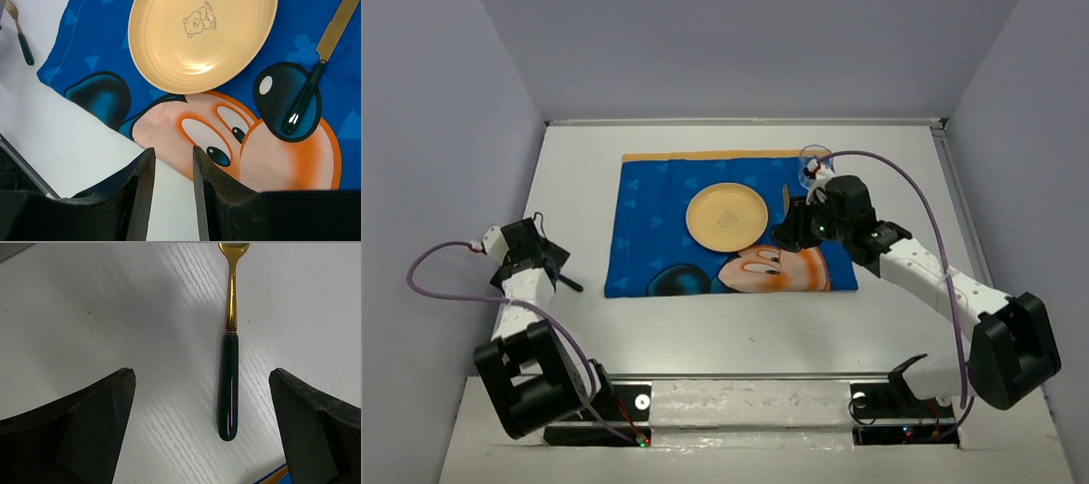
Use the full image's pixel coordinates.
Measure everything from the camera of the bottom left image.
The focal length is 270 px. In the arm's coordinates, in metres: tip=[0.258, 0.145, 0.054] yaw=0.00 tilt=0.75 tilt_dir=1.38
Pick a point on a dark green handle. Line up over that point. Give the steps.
Dark green handle: at (228, 347)
Spot straight below the gripper: (194, 358)
Error right in the picture: about 0.024 m
Error up in the picture: about 0.007 m
Picture right, in the arm's axes = (cos(yaw), sin(yaw)) = (cos(0.00), sin(0.00)) = (1.000, 0.000)
Picture up, in the arm's axes = (-sin(yaw), cos(yaw)) = (0.000, 1.000)
Move = error right * picture right + error up * picture up = 0.024 * (1.000, 0.000) + 0.007 * (0.000, 1.000) = (0.024, 0.007) m
New position = tip + move = (0.258, 0.145) + (0.024, 0.007) = (0.282, 0.152) m
Length of the move = sqrt(0.024^2 + 0.007^2) = 0.025 m
Lined up before the move (within 0.02 m)? 0.025 >= 0.02, so no
